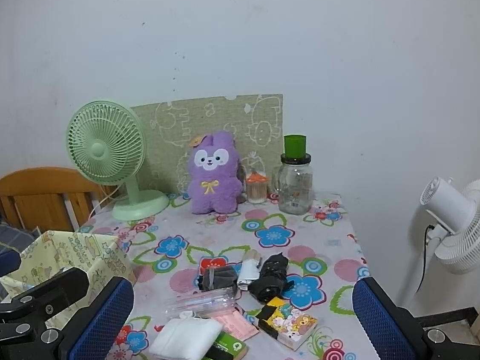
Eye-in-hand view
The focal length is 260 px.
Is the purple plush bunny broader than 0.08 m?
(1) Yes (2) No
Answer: 1
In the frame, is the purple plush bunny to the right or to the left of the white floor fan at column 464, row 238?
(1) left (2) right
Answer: 1
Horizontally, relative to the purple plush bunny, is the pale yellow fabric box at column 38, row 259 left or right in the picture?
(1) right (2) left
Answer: 2
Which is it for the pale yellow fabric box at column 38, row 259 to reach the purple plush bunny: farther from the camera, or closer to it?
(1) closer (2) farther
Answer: 2
